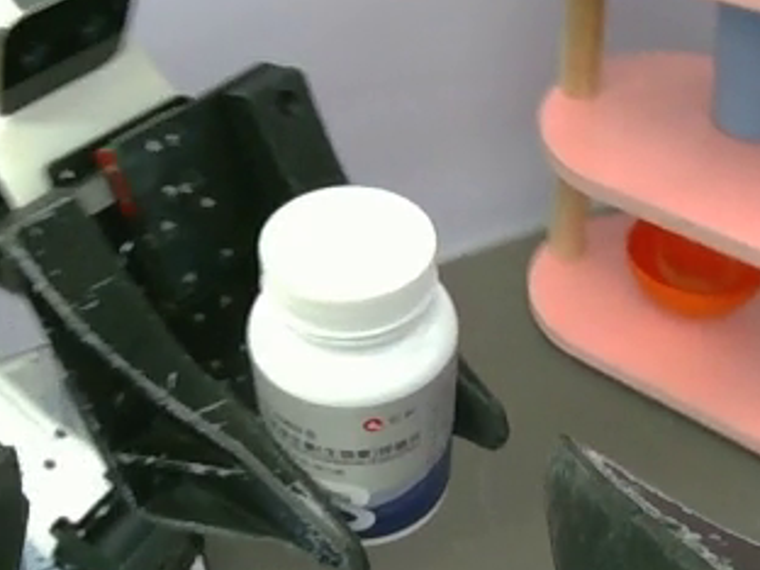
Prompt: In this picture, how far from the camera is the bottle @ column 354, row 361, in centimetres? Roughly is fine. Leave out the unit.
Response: 21

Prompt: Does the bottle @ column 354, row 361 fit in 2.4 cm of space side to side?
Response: no

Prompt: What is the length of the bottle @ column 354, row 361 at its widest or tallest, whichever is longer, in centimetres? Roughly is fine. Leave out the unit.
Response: 9

